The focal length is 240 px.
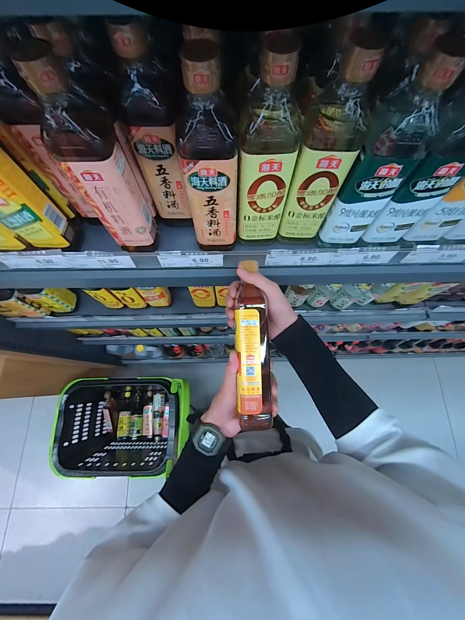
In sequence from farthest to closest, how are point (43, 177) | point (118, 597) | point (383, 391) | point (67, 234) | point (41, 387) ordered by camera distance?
point (383, 391) → point (41, 387) → point (67, 234) → point (43, 177) → point (118, 597)

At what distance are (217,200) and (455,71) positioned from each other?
22.9 cm

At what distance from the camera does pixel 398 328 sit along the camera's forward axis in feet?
3.159

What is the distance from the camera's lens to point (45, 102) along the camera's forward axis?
0.212 metres

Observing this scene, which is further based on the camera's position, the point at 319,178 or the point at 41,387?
the point at 41,387

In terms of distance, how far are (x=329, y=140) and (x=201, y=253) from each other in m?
0.211

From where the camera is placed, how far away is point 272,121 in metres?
0.227

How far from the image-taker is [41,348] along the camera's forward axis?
0.825m

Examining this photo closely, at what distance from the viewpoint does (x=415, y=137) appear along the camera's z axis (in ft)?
0.759

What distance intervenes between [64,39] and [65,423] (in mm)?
1250

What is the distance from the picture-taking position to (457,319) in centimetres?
82.4

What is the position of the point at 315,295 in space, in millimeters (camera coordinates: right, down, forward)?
(219, -37, 640)

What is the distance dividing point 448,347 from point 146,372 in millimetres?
1562

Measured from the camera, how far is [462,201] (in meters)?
0.307

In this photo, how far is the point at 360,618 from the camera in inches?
6.51

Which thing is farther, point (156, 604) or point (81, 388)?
point (81, 388)

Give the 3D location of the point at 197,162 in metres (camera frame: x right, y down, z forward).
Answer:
(-0.037, -0.154, 0.252)

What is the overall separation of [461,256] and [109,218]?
1.737ft

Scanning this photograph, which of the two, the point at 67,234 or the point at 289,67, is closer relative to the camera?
the point at 289,67

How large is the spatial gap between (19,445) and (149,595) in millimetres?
1655

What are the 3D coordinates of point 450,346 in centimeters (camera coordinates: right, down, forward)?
(103.5, 17.5, 115.0)

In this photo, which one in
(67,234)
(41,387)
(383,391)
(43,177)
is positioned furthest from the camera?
(383,391)

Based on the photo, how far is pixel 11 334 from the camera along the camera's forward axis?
2.313 feet
